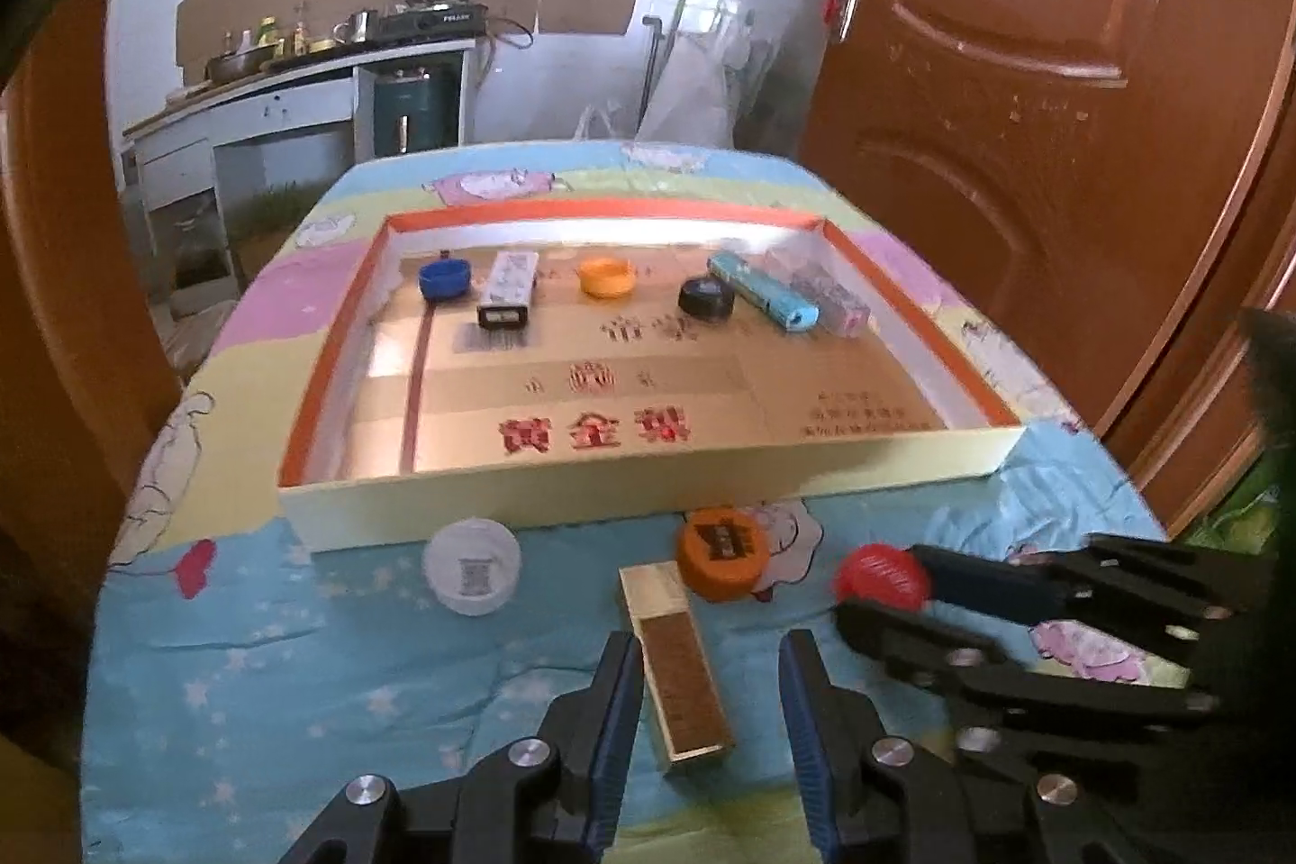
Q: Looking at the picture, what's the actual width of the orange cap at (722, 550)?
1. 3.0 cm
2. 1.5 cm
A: 1
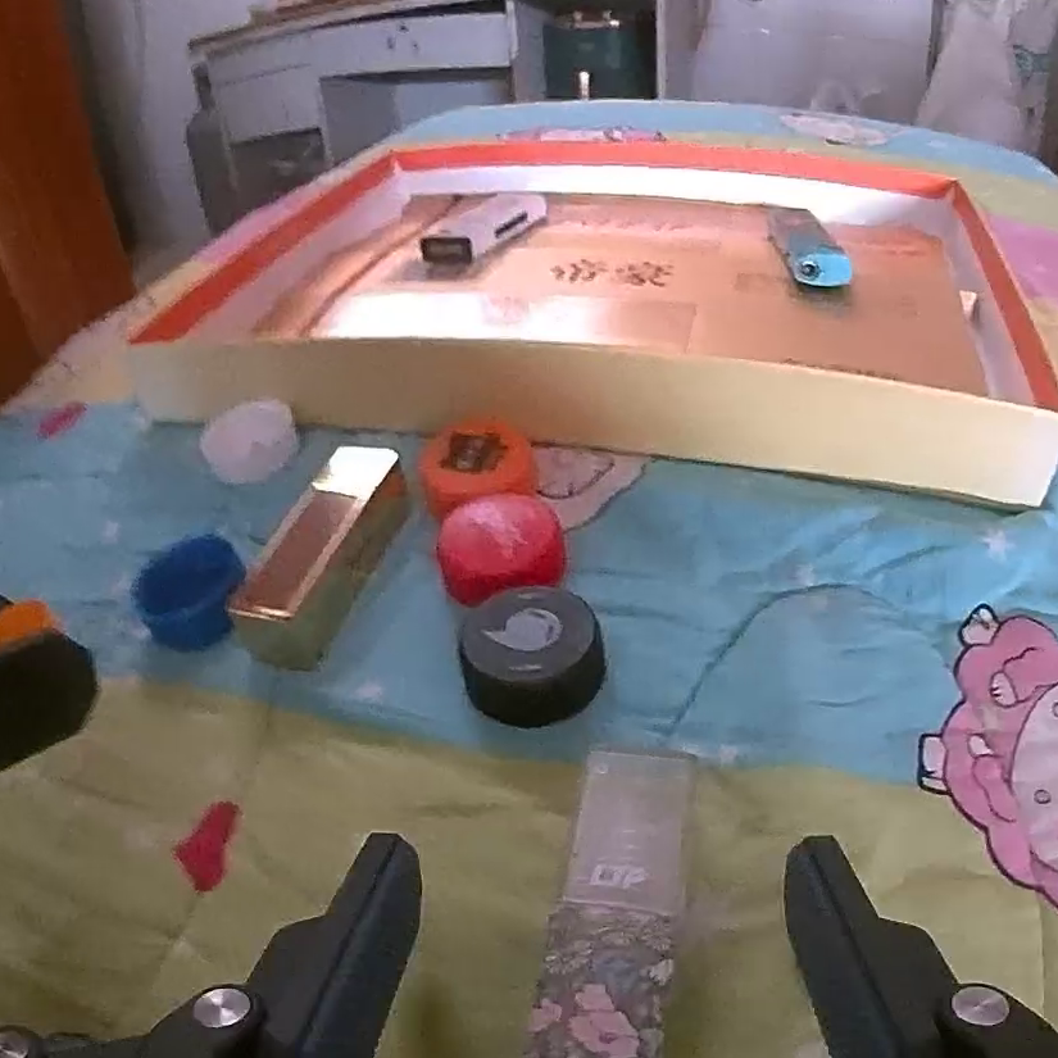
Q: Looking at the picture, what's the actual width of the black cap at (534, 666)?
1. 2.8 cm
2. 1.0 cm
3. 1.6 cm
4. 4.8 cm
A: 1
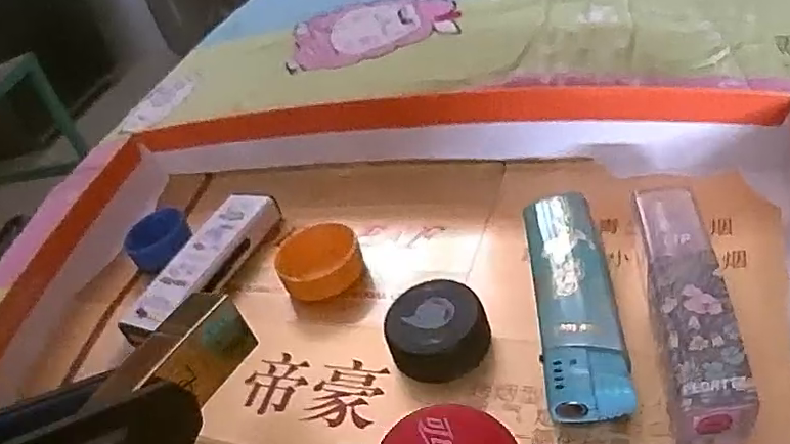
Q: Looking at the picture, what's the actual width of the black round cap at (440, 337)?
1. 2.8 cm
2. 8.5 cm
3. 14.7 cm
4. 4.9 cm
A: 1
